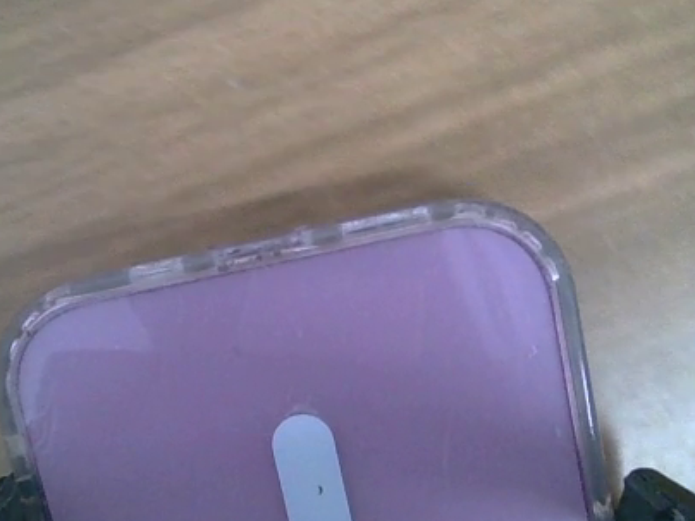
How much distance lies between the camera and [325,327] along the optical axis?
0.078 metres

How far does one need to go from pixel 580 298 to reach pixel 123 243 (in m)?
0.064

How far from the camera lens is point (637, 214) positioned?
9.4cm

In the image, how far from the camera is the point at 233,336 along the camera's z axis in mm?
78

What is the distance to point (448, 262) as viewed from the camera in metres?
0.079

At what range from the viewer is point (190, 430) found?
0.078 meters

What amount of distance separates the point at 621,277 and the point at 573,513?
3.3 centimetres

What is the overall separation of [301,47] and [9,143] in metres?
0.042

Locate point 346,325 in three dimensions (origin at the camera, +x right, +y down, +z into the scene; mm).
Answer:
(0, 8, 78)

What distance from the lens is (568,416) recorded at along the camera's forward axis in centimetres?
8.0

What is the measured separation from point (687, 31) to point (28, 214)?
0.304ft

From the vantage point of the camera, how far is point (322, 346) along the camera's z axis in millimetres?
78

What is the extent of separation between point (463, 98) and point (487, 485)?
0.050 m

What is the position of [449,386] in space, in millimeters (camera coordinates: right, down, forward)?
(12, 15, 79)

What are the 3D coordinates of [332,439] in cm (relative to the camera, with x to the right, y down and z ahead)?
(-0.2, 2.1, 7.8)

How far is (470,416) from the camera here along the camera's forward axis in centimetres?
7.9

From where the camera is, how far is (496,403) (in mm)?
79
